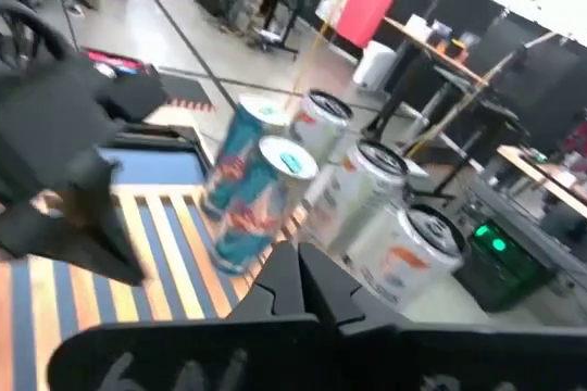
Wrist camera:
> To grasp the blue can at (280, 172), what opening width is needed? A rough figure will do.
Roughly 0.05 m.
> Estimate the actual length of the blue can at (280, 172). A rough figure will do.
Roughly 0.14 m.
